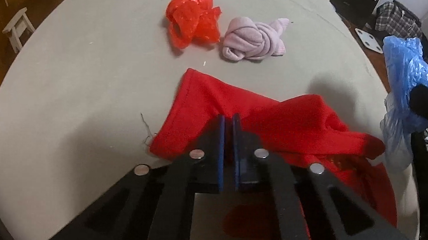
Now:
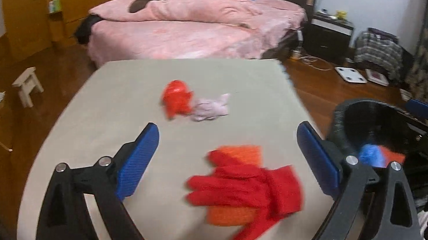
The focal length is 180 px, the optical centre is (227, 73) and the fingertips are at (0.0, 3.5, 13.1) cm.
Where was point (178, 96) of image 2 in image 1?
[196, 10]
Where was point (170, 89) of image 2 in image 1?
out of view
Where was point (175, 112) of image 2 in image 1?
[188, 40]
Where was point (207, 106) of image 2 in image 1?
[254, 34]
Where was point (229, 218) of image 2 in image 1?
out of view
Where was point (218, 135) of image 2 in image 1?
[278, 92]
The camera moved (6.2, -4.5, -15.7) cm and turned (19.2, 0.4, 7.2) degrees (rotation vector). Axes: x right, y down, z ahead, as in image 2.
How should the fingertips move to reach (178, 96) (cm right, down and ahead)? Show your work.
In image 1: (196, 10)
Lens distortion: too large to triangulate
Estimated depth ≈ 33.7 cm
Right of the camera ≈ -9.6 cm
Down from the camera ≈ 4.6 cm
From the fingertips = (right, down, depth) − fingertips = (-9.6, 4.6, 33.7) − (0.0, 3.5, 13.1) = (-9.6, 1.1, 20.6) cm
If I closed now, would that point be between the fingertips? no
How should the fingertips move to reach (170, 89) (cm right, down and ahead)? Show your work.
In image 1: out of view, so can't triangulate
Estimated depth ≈ 34.7 cm
Right of the camera ≈ -11.4 cm
Down from the camera ≈ 3.4 cm
From the fingertips = (right, down, depth) − fingertips = (-11.4, 3.4, 34.7) − (0.0, 3.5, 13.1) = (-11.4, -0.1, 21.6) cm
If I closed now, would that point be between the fingertips? no
